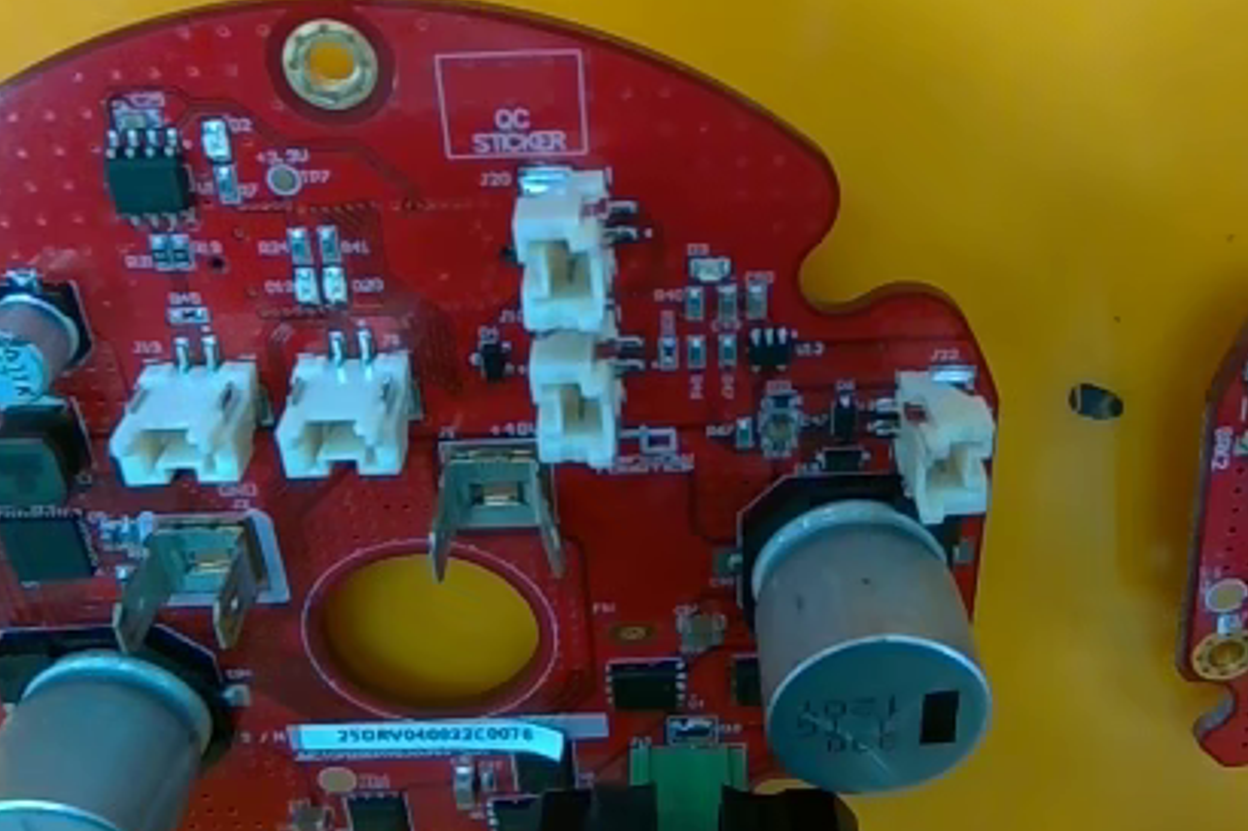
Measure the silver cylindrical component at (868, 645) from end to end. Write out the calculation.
Real size ≈ 2.0 cm
Edge pixels: (846, 504), (890, 787)
Size in the image = sqrt((890 - 846)^2 + (787 - 504)^2) = 286 px
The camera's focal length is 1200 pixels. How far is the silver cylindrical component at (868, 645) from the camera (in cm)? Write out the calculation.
Depth = focal length * real size / size in the image = 1200 * 2.0 / 286 = 8.4 cm
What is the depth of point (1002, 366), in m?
0.10
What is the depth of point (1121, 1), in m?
0.09
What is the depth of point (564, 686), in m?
0.10
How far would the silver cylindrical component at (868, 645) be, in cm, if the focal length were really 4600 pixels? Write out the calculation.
Depth = focal length * real size / size in the image = 4600 * 2.0 / 286 = 32.2 cm
